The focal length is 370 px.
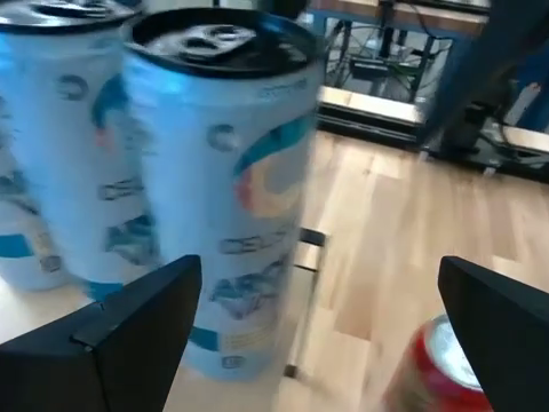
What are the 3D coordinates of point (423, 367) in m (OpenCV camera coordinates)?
(0.096, 0.104, 0.231)

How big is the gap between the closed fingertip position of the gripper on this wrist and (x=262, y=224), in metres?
0.024

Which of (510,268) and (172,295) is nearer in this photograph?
(172,295)

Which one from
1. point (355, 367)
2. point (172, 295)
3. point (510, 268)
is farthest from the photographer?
point (510, 268)

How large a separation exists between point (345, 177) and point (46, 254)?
437 mm

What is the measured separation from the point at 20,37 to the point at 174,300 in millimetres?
79

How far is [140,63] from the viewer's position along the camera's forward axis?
92 millimetres

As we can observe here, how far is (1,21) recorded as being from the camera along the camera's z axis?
0.099 metres

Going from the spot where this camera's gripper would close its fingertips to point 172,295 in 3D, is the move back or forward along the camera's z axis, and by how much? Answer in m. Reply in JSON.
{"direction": "back", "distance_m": 0.023}

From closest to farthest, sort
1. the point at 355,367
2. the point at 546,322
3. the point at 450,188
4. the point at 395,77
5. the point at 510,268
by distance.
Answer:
the point at 546,322, the point at 355,367, the point at 510,268, the point at 450,188, the point at 395,77

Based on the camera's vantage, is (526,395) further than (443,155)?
No

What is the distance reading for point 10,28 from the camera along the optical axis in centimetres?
9.8

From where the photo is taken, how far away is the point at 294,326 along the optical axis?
0.211 meters

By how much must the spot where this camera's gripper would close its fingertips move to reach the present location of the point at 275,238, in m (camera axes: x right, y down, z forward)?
(-0.015, -0.009, 0.015)

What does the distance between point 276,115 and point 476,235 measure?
48.0 centimetres

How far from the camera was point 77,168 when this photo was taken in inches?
4.86

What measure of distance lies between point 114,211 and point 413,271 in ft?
1.235

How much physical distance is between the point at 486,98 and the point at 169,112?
22.60 inches

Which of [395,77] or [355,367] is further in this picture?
[395,77]

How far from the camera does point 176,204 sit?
0.111m

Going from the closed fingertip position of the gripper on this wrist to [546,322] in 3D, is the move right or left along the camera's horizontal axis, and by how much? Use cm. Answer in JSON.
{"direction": "right", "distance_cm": 3.5}

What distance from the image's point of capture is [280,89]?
90mm

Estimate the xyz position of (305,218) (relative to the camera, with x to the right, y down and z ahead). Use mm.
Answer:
(42, 16, 493)

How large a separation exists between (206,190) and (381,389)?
0.304m

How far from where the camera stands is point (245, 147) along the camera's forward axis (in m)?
0.095

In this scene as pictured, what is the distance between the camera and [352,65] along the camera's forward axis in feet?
8.533

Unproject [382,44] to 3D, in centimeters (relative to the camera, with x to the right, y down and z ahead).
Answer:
(83.7, -125.4, 283.1)
